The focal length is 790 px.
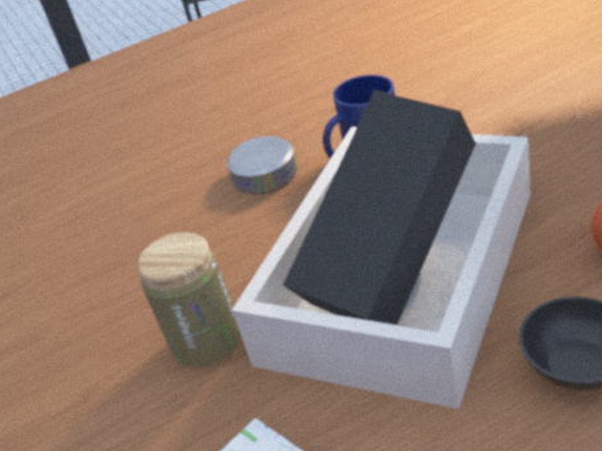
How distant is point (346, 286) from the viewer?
0.69 meters

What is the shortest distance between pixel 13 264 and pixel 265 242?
0.32m

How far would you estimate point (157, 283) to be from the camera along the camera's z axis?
0.70 meters

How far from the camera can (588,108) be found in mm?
975

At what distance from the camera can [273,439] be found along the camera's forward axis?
650 mm

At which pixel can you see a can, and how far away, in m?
(261, 165), 0.961 m

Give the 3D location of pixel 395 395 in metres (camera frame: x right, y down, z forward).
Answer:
(0.083, 0.148, 0.692)

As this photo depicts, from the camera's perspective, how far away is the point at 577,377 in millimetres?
662

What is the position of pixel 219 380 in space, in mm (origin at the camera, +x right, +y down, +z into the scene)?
(-77, 145, 750)

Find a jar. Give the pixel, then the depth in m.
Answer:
(189, 299), 0.709 m

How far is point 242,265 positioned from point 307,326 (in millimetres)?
211

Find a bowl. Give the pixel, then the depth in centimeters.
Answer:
[579,342], 69.0 centimeters

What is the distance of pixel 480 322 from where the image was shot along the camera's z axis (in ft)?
2.33

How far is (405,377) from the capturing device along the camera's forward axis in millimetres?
671

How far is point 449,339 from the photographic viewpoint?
0.63m
